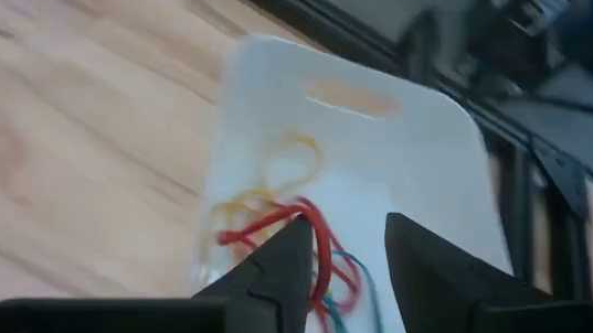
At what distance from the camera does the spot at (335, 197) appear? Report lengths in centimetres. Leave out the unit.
23.7
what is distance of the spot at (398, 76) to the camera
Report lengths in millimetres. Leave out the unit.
308
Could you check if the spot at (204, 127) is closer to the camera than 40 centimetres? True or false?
True
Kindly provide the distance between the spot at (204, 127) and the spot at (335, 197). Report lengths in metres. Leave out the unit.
0.095
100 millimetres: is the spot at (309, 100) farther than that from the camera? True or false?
True
